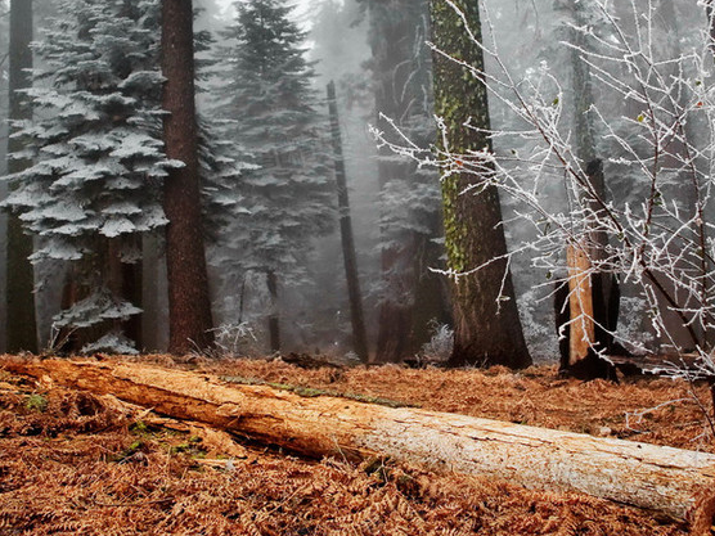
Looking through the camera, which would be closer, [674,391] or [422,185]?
[674,391]

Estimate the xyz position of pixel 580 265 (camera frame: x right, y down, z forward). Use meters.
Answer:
(2.31, -0.03, 6.00)

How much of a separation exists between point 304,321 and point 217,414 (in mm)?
26976

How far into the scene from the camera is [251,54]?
64.3 feet

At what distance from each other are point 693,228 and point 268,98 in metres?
18.0

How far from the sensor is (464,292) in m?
7.85

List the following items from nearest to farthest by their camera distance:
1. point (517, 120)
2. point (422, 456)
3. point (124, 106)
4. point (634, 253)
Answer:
point (634, 253)
point (422, 456)
point (124, 106)
point (517, 120)

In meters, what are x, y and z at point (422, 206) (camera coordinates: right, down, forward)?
(1.79, -1.65, 16.06)

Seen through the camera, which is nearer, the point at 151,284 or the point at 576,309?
the point at 576,309

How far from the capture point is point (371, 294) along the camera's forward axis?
24542 millimetres

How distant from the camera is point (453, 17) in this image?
8328 millimetres

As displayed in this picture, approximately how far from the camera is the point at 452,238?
26.8ft

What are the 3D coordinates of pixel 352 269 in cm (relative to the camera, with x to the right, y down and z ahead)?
(-6, 3, 2083)

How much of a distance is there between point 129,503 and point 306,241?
18.1 meters

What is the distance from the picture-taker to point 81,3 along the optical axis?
40.1 ft

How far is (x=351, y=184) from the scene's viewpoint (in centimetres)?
3744

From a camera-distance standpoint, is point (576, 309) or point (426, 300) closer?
point (576, 309)

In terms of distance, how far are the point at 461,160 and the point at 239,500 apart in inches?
72.0

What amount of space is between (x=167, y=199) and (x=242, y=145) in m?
9.36

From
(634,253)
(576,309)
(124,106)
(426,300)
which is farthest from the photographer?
(426,300)

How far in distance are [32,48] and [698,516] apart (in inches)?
603

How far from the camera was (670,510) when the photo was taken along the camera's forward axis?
2498 mm

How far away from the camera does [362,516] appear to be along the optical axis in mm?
2659
